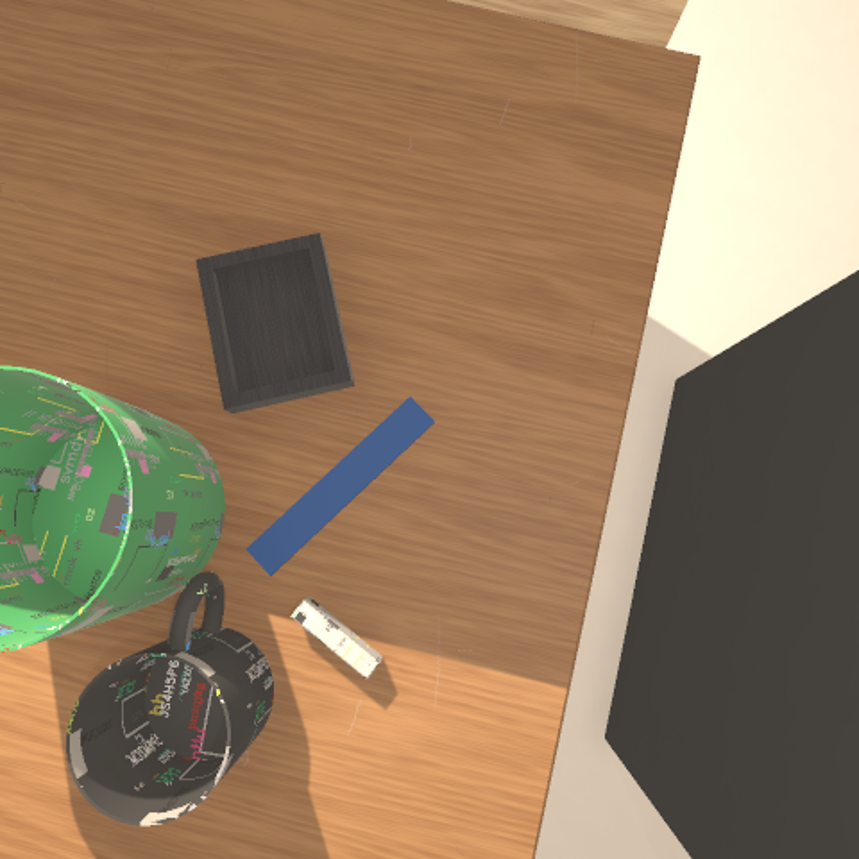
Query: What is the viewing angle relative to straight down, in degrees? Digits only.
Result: 8
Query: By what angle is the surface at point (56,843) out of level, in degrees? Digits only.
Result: 0
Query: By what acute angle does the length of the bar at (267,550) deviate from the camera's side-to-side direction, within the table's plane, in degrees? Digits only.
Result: 43
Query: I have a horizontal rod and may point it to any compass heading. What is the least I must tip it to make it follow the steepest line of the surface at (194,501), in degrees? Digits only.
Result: 89
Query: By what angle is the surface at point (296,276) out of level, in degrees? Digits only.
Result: 0
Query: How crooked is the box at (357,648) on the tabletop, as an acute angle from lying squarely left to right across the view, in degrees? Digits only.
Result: 38
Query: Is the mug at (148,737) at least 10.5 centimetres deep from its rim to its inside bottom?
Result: nope
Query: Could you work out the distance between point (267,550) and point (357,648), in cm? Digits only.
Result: 7.4
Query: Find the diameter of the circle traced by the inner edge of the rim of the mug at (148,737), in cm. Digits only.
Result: 6.8
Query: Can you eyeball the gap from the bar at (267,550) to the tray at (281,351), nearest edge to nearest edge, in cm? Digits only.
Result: 2.7
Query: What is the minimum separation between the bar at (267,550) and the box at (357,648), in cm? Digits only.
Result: 2.3
